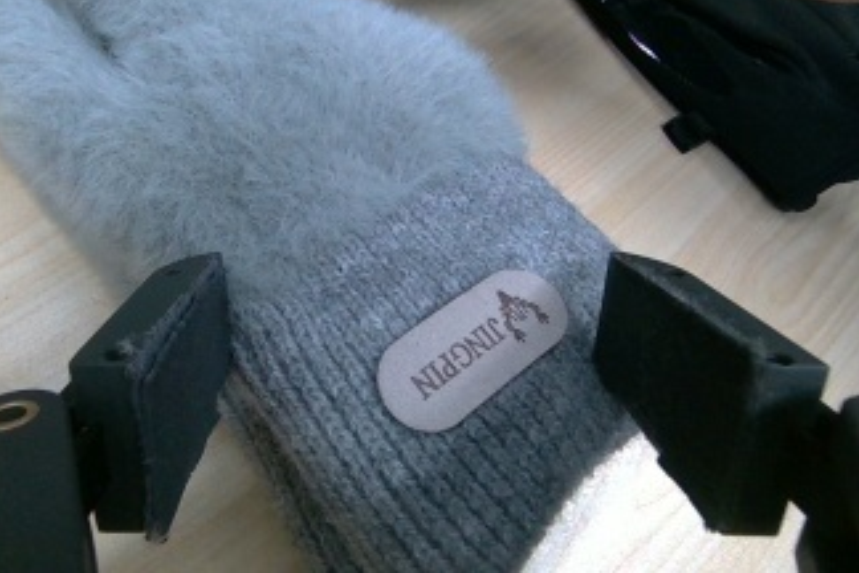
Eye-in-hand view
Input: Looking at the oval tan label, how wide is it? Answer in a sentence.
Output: Edge to edge, the oval tan label spans 1.6 cm.
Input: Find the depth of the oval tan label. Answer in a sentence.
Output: From the viewpoint of this photo, the oval tan label is 9.6 cm away.
